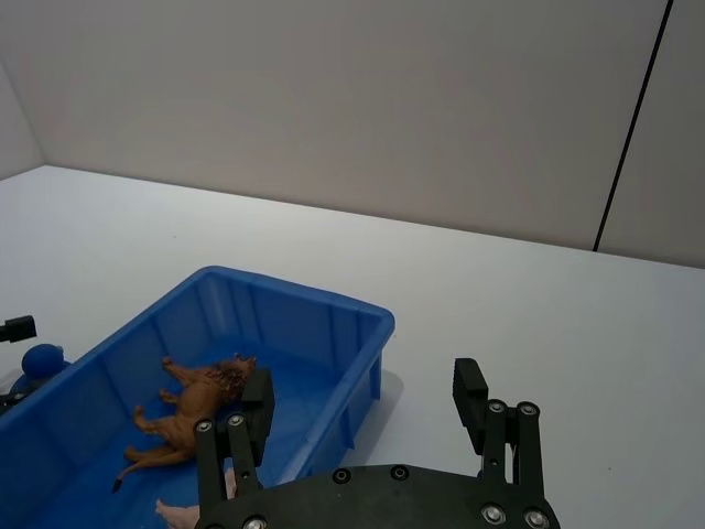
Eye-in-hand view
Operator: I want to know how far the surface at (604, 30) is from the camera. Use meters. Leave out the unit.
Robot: 0.397
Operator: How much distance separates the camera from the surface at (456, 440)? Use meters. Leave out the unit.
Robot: 0.309
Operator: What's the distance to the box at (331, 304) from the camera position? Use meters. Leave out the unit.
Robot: 0.330
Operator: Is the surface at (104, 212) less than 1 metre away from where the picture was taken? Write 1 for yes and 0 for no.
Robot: 1
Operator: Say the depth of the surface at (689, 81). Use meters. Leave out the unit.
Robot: 0.390
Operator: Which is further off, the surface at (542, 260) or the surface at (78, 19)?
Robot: surface at (78, 19)
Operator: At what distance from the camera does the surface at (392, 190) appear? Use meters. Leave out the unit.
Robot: 0.574
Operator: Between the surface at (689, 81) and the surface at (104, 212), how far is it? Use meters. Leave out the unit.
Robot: 0.726
